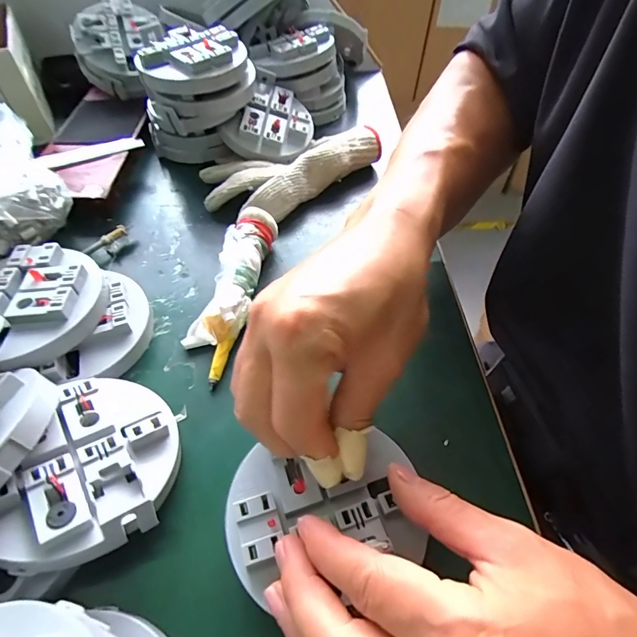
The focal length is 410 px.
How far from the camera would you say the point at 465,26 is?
1.269m

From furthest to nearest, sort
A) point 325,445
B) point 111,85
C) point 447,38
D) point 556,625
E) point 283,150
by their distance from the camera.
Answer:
1. point 447,38
2. point 111,85
3. point 283,150
4. point 325,445
5. point 556,625

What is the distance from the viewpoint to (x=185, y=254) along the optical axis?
1.161 feet

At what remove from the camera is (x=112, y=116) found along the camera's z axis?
0.471 metres

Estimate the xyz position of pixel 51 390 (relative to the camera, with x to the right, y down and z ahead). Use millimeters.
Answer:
(-153, 41, 232)

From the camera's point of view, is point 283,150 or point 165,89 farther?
point 283,150

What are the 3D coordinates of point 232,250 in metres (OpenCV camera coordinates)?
(-0.067, -0.053, 0.315)

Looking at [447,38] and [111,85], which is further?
[447,38]

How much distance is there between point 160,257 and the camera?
1.163 feet

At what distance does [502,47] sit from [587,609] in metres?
0.315

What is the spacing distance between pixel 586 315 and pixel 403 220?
147mm

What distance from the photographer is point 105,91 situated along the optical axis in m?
0.481

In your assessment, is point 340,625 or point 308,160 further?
point 308,160

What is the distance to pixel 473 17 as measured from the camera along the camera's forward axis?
1.263 m

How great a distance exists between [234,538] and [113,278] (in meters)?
0.210

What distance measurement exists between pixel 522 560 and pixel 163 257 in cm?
32.6

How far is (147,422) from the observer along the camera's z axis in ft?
0.750

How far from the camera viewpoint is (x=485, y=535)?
6.82 inches

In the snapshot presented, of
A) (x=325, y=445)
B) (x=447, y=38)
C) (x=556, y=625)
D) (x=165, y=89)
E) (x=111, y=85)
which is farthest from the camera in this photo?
(x=447, y=38)

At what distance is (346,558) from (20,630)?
0.124 meters

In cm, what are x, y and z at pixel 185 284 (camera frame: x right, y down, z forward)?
(-10.9, -2.8, 33.3)

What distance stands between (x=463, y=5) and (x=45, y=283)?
1.466 metres

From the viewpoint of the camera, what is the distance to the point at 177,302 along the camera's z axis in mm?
321
